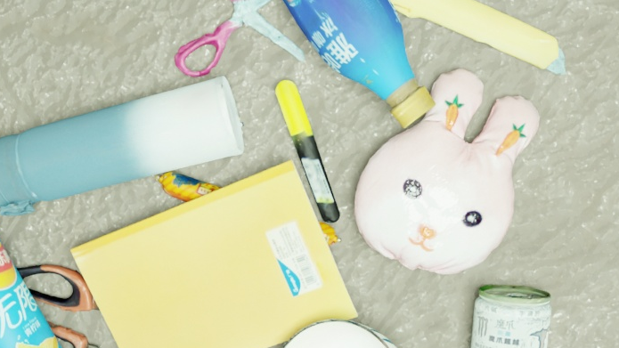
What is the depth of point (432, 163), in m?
0.61
